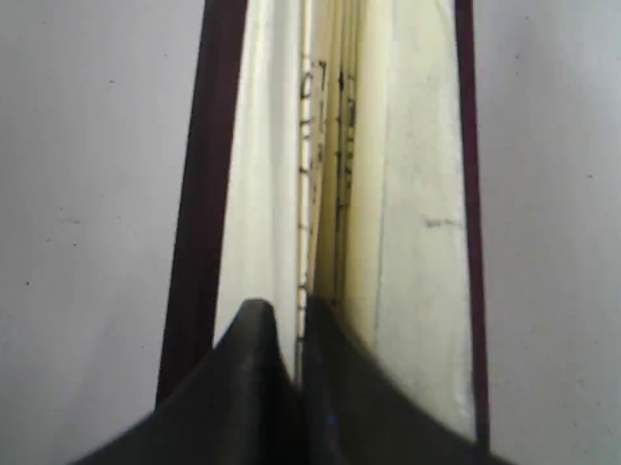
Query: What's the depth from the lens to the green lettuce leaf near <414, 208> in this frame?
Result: no green lettuce leaf in this image
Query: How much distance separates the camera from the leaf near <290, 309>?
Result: around 10.9 centimeters
